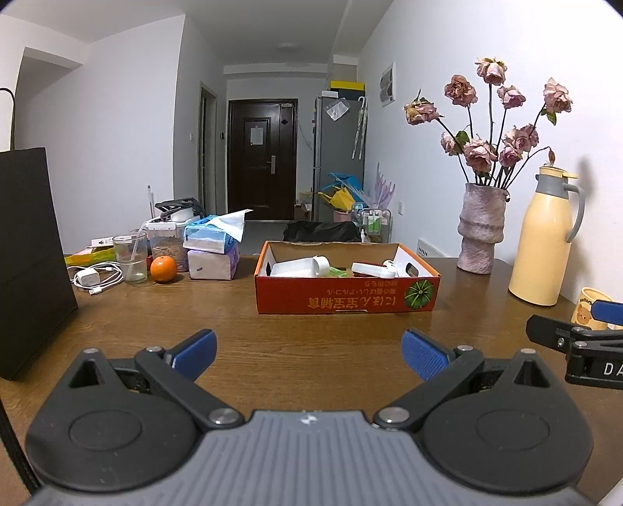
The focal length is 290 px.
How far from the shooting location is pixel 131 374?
0.079 m

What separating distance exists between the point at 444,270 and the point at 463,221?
0.142 meters

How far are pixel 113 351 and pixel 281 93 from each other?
190.89 inches

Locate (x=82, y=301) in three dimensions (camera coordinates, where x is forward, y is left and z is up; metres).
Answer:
(0.469, 0.479, -0.087)

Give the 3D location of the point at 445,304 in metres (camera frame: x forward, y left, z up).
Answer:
(0.530, -0.267, -0.089)

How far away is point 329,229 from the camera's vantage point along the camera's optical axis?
176.4 centimetres

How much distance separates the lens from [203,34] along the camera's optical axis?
2558 millimetres

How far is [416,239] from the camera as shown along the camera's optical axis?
1.751 m

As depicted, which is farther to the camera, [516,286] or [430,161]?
[430,161]

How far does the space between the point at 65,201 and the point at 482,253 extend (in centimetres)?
377.0

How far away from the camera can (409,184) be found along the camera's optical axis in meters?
1.861

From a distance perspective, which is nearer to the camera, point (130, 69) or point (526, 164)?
point (526, 164)

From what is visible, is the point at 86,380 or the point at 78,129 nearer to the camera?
the point at 86,380

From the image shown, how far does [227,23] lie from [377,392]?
3660mm

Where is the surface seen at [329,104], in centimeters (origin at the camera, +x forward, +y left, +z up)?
(282.5, -20.2, 167.4)

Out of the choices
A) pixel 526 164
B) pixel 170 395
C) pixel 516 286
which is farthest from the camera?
pixel 526 164

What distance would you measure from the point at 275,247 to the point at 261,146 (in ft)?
14.172

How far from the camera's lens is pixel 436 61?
4.115ft

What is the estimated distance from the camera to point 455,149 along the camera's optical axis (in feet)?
1.963

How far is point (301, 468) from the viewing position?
0.142 ft

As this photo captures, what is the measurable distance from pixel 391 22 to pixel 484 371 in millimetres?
2757

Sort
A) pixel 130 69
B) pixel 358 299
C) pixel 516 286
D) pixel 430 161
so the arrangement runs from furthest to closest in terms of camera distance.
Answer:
pixel 130 69 → pixel 430 161 → pixel 516 286 → pixel 358 299

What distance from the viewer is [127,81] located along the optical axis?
2132 mm
